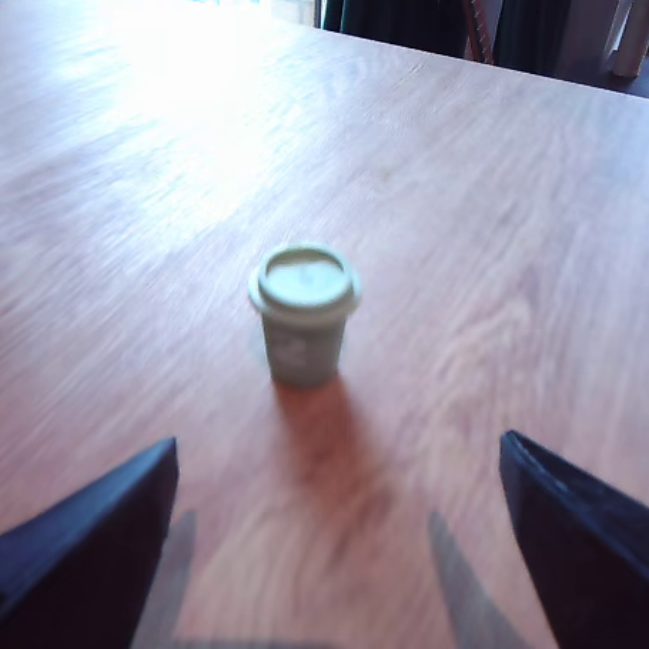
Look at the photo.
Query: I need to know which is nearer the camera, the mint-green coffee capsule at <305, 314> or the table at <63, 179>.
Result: The mint-green coffee capsule.
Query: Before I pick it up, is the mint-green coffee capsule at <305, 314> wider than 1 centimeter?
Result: yes
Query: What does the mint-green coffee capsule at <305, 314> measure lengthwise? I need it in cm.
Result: 4.9 centimeters end to end.
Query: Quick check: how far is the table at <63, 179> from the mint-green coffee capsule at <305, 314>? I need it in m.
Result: roughly 0.199 meters
